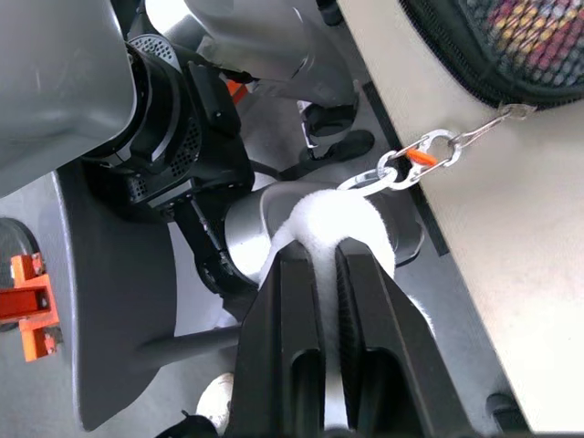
In this image, the depth of the pompom at [333, 224] is roughly 0.093 meters.
The depth of the surface at [78, 288] is 0.291 meters.
The distance between the lens and the surface at [538, 110] is 0.153 meters.
Between the pompom at [333, 224] and the surface at [551, 236], the distance is 0.119 meters.
The camera is separated from the surface at [442, 164] by 0.167 meters.
The surface at [551, 236] appears at a camera distance of 0.154 meters.
